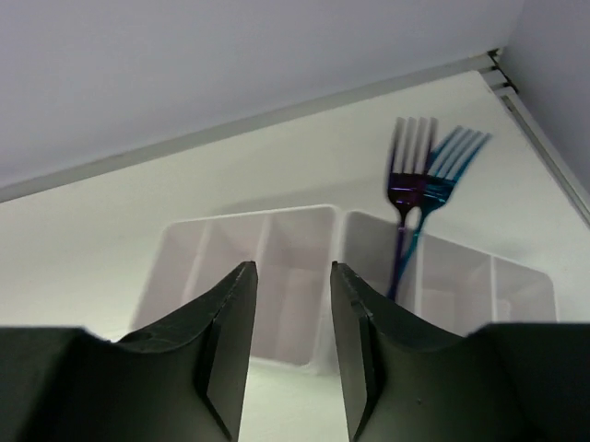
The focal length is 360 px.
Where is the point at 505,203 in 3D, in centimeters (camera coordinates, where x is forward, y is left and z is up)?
(34.6, -20.5, 1.6)

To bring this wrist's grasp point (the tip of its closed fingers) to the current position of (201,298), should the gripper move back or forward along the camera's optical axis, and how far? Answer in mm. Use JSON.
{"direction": "back", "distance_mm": 47}

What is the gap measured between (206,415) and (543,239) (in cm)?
35.3

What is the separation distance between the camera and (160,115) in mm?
413

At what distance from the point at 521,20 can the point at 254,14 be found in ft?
1.021

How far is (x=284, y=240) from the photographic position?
261 mm

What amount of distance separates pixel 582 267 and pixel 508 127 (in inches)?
6.25

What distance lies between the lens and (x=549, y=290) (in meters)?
0.245

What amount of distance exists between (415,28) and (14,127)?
0.443 metres

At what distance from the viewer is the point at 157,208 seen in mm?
391

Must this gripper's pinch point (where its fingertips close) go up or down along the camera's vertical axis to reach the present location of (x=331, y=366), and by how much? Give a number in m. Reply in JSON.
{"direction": "down", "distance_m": 0.053}

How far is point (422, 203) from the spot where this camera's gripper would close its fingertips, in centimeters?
9.8

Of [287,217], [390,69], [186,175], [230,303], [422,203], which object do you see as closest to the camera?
[230,303]

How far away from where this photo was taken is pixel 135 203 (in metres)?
0.397

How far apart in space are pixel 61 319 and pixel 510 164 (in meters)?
0.470

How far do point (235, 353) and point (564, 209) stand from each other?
1.187 ft

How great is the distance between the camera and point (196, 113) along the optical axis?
0.423m

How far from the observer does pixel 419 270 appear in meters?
0.219

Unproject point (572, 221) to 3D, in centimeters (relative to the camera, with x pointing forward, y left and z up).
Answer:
(33.1, -25.9, -0.2)

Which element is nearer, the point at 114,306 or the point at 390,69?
the point at 114,306

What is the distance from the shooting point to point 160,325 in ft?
0.269

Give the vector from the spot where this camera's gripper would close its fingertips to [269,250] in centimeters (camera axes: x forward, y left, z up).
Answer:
(9.3, 1.5, 0.0)

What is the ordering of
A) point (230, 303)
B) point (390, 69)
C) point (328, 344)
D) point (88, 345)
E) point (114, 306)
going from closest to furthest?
point (88, 345) → point (230, 303) → point (328, 344) → point (114, 306) → point (390, 69)

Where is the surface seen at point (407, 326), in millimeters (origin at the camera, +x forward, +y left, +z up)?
(80, -26, -24)

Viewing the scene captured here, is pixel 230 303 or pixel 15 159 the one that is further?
pixel 15 159

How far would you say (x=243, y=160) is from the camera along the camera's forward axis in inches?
15.96

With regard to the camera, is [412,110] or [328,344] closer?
[328,344]
